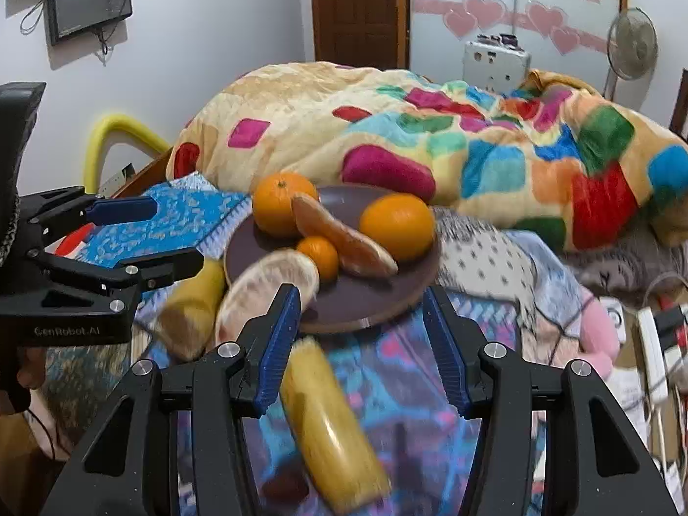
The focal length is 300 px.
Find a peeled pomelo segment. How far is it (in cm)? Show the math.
Location: (361, 256)
Edges: (291, 207), (389, 276)
Size in the image = √((389 − 291)² + (276 − 207)²) = 120 px
Actual size ≈ 9.8 cm
Depth = focal length × actual size ÷ size in the image = 300 × 9.8 ÷ 120 = 24.5 cm
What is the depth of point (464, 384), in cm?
6.7
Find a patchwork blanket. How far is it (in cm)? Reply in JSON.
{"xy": [567, 165], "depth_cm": 45.9}
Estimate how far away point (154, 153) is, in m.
1.250
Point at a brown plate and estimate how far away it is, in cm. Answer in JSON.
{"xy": [350, 304], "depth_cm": 22.5}
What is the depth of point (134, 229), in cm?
32.7
